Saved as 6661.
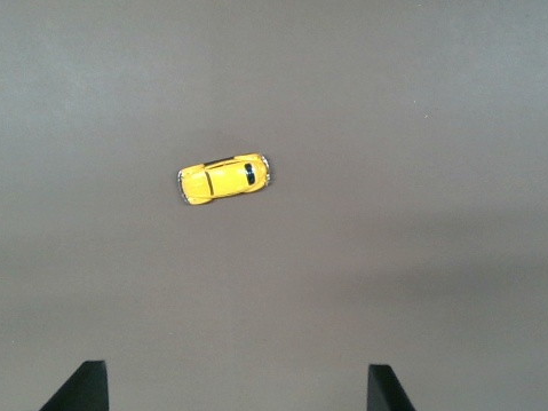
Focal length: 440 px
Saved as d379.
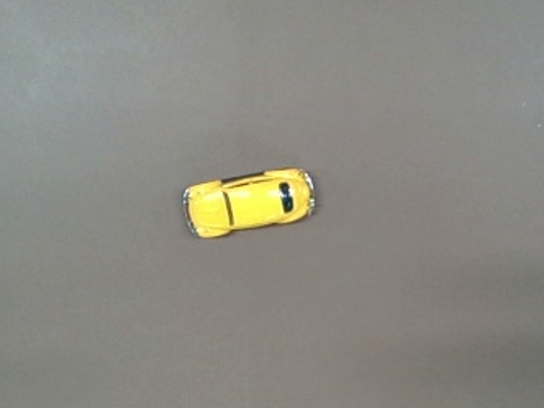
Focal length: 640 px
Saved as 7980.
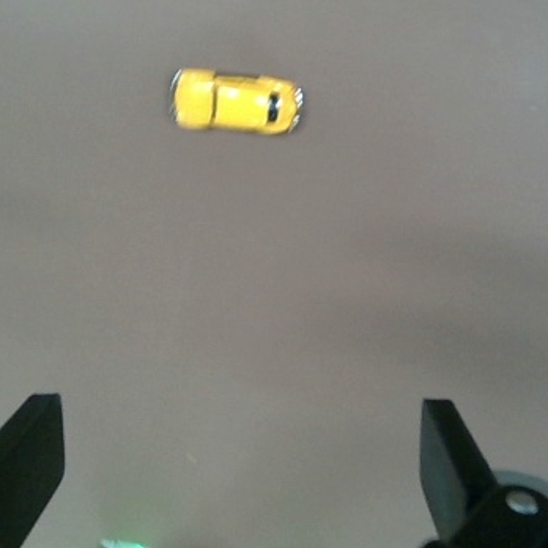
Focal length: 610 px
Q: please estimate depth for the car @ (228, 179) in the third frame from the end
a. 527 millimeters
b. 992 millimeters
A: a. 527 millimeters
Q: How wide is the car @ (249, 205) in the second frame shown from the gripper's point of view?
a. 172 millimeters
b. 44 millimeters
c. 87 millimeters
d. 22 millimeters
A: b. 44 millimeters
